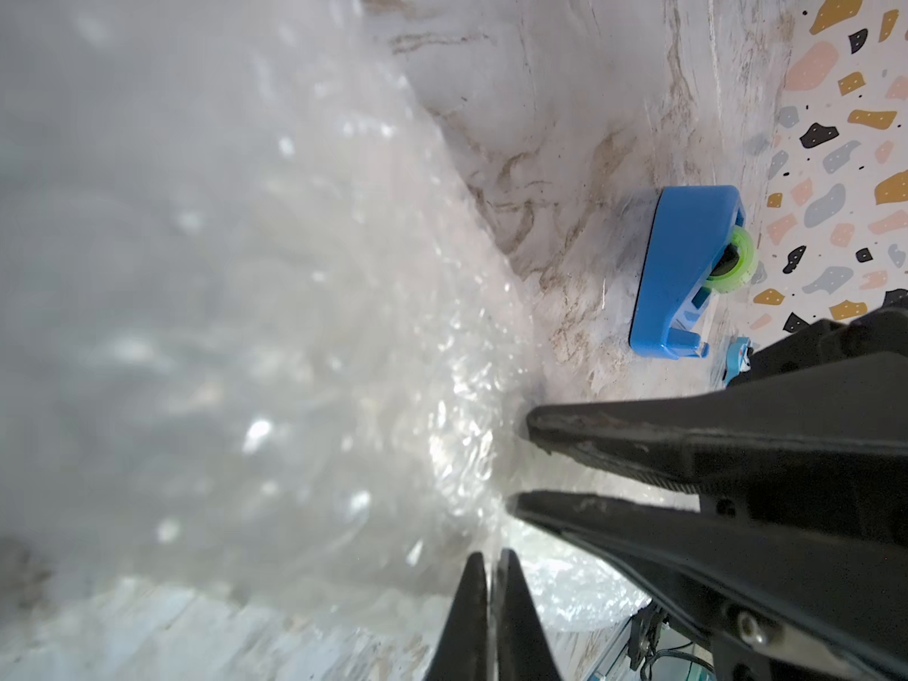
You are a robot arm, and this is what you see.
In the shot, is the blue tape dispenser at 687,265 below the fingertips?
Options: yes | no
no
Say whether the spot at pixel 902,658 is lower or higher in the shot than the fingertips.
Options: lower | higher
lower
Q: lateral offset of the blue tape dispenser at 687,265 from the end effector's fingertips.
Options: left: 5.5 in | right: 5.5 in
right: 5.5 in
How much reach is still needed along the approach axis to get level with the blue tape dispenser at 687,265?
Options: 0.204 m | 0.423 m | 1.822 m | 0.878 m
0.204 m
